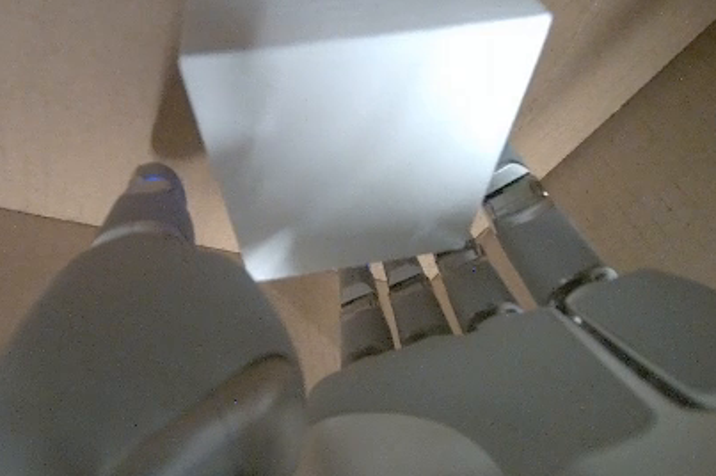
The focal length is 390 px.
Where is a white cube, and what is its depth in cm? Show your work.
Position in the image: (359, 84)
Edge pixels: (193, 108), (540, 52)
Span in pixels = √((540 - 193)² + (108 - 52)²) = 351 px
Real span ≈ 6.9 cm
Depth = focal length · real span / span in pixels = 390 · 6.9 / 351 = 7.7 cm
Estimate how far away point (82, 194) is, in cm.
17.7
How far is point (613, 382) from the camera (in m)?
0.062
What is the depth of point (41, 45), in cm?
12.7
